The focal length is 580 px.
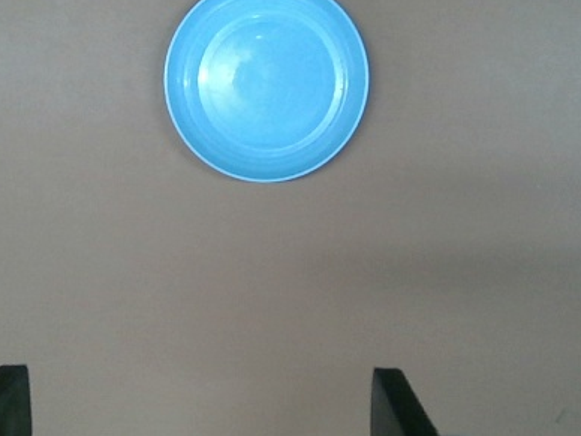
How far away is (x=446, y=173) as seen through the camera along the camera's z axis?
23.93 inches

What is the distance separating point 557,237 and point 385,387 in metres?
0.541

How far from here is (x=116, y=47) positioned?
22.47 inches

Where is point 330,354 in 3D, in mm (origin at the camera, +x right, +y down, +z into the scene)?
(41, 146, 640)

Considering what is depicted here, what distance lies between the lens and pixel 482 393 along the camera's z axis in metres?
0.654

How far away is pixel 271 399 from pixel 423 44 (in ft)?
1.334

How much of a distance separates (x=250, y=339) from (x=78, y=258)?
20.5 cm

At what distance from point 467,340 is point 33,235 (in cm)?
47.7

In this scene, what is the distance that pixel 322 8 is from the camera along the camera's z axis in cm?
55.5

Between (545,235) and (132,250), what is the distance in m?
0.431

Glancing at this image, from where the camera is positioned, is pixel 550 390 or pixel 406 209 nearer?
pixel 406 209

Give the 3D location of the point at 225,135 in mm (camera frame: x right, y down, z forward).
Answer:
(-67, -84, 585)

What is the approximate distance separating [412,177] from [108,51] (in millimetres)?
338

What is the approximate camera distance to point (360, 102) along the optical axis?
569 mm

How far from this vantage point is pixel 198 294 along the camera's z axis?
622mm

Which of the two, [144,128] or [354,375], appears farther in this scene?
[354,375]

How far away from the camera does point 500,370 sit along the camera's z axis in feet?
2.131

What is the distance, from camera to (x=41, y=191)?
23.45 inches

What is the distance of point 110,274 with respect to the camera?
2.018 ft

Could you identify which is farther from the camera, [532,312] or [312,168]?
[532,312]

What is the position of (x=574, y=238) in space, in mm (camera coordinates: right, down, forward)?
(290, 21, 626)
